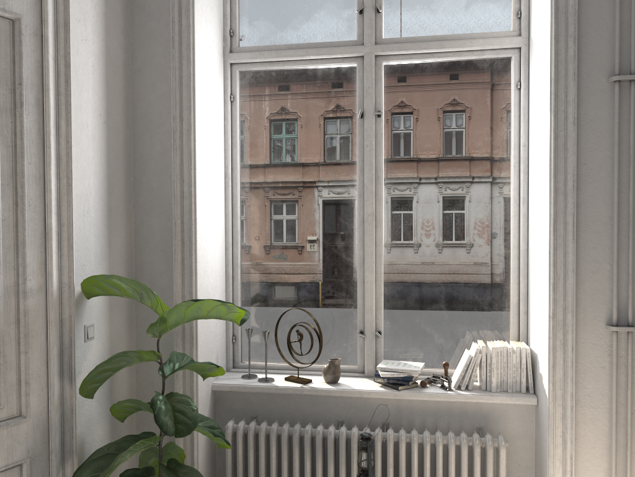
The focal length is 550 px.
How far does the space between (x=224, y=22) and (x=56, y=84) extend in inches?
52.8

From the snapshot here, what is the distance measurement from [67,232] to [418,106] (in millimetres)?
2027

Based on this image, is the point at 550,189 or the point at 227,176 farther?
the point at 227,176

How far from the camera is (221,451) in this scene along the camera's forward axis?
10.6 ft

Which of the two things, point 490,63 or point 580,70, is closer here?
point 580,70

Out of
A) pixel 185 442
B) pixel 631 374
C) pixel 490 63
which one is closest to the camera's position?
pixel 631 374

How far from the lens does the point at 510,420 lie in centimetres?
296

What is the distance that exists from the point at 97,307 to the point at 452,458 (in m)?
1.94

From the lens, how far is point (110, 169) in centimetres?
277

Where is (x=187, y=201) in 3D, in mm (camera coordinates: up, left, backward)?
(222, 692, -2931)

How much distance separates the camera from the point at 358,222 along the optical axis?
3.29 m

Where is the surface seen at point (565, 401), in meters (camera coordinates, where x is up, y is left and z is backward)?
(-0.76, -1.19, -2.64)

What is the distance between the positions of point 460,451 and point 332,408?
2.37 ft

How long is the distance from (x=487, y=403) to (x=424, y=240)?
0.96 meters

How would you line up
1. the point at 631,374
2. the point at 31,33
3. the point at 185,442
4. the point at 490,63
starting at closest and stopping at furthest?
the point at 31,33, the point at 631,374, the point at 185,442, the point at 490,63

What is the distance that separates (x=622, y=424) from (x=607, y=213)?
100 centimetres

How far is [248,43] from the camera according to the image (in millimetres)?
3382

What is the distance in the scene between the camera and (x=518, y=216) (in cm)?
314

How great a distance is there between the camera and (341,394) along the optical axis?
303 cm

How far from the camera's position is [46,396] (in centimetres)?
230

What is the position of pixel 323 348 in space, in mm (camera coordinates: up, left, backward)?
(-639, -36, -3356)

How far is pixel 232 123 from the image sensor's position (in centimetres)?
339

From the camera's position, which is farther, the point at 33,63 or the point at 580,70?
the point at 580,70
